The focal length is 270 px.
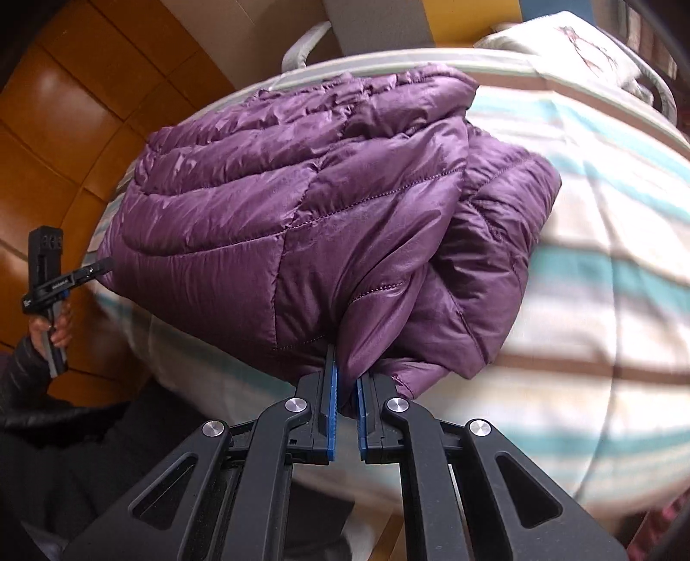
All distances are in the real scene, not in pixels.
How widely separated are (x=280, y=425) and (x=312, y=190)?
0.324 ft

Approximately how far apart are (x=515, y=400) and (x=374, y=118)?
0.184 meters

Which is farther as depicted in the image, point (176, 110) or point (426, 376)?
point (176, 110)

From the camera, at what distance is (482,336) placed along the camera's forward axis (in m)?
0.102

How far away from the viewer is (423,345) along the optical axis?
103mm

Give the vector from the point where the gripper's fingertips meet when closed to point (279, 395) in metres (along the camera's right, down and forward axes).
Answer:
(-0.050, 0.041, 0.048)

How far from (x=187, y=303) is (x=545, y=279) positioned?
0.724 feet

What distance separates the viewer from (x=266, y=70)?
112.9 centimetres

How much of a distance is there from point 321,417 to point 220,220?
0.107m

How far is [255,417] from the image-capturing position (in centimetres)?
17.8

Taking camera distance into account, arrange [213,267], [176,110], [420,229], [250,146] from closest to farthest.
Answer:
[420,229] < [213,267] < [250,146] < [176,110]

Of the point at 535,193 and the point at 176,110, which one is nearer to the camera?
the point at 535,193

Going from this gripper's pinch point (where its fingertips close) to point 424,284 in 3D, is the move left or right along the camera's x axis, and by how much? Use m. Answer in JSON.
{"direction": "right", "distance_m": 0.033}

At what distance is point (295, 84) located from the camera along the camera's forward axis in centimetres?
32.7

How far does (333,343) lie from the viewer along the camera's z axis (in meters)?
0.108

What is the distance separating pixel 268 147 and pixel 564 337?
0.218 m

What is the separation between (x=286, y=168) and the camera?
13.4 centimetres

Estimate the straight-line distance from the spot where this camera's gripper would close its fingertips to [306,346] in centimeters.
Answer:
2.8

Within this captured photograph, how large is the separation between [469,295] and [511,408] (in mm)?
82

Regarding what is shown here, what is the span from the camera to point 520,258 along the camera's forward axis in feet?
0.352

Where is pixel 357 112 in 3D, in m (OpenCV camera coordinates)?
(0.007, -0.107, 0.138)

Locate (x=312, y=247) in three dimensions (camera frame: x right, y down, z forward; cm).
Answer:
(-1.4, -1.7, 11.0)

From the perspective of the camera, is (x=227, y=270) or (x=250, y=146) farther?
(x=250, y=146)

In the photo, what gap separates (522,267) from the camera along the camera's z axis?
10.8 centimetres

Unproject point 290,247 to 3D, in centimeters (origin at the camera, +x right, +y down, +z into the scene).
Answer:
(-2.4, -1.8, 11.3)

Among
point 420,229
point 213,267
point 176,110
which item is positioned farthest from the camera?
point 176,110

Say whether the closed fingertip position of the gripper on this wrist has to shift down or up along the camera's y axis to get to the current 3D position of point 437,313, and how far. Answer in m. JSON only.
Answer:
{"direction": "up", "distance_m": 0.026}
